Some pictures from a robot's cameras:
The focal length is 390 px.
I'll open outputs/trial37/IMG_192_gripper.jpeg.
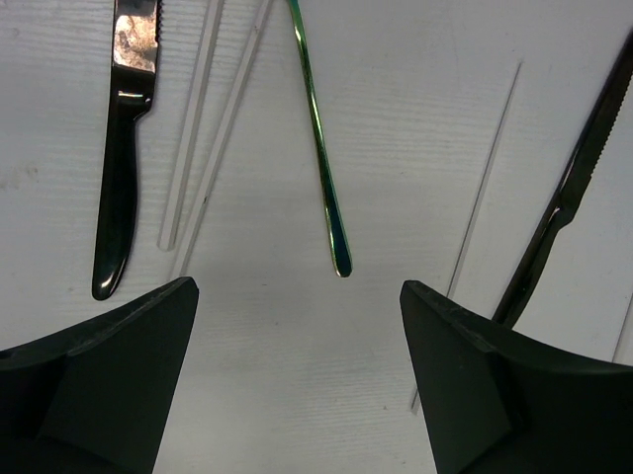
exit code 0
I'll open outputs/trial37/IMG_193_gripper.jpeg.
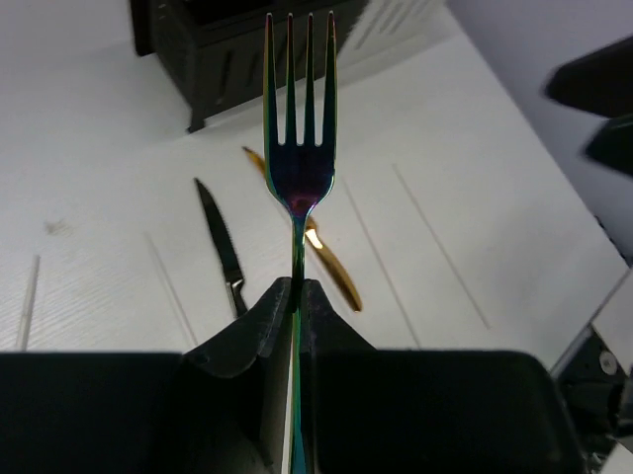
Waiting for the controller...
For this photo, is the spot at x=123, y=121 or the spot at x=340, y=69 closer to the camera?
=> the spot at x=123, y=121
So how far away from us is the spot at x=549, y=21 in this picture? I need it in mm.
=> 543 mm
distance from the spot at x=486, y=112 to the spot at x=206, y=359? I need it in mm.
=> 607 mm
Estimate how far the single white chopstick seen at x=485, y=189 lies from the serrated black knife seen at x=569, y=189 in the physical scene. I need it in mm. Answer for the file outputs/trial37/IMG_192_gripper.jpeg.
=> 59 mm
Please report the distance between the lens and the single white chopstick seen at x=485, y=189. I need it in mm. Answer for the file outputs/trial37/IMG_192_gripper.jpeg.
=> 233 mm
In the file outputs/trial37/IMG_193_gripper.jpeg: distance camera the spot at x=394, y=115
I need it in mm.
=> 504 mm
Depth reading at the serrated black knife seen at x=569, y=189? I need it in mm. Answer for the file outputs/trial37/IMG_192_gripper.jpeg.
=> 242 mm
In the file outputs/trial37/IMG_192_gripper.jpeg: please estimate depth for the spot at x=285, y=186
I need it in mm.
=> 209 mm
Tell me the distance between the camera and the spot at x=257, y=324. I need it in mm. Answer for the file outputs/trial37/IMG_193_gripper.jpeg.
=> 98 mm
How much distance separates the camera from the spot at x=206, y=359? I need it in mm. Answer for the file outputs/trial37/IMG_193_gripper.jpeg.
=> 71 mm
